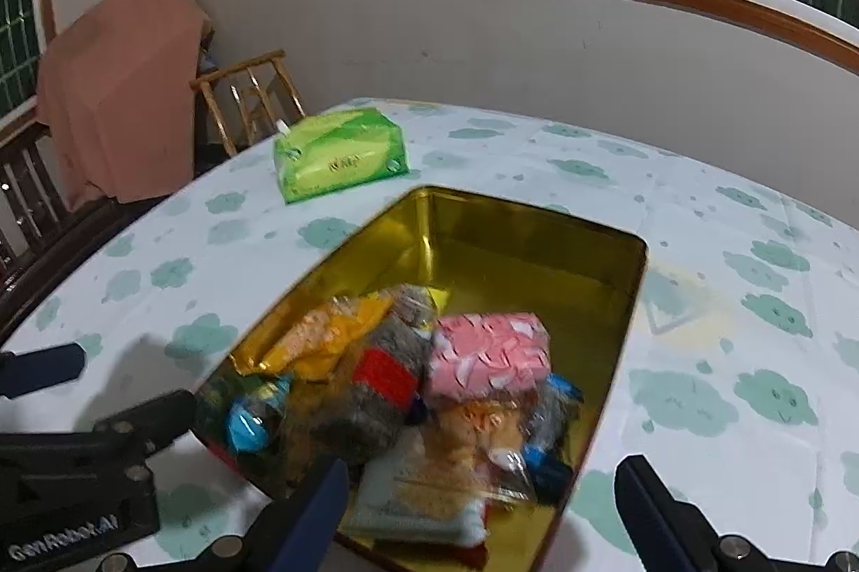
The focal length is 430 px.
(1) To give the green pack at x=341, y=149 more sideways clearance from the soft pink-wrapped snack at x=481, y=354, which way should the green pack at x=341, y=149 be slid in the image, right or left?
Solution: left
(2) A snug case is made for the green pack at x=341, y=149 and another for the soft pink-wrapped snack at x=481, y=354. Which case should the gripper reach for to store the green pack at x=341, y=149, the smaller box or the bigger box?
Solution: the bigger box
(3) A robot computes the horizontal offset from the soft pink-wrapped snack at x=481, y=354 to the green pack at x=341, y=149 in image pixels, with x increasing rightward. Is that offset positive or negative?
Solution: negative
(4) Which is more likely to get stuck when fed through a small hole, the green pack at x=341, y=149 or the soft pink-wrapped snack at x=481, y=354?
Solution: the green pack
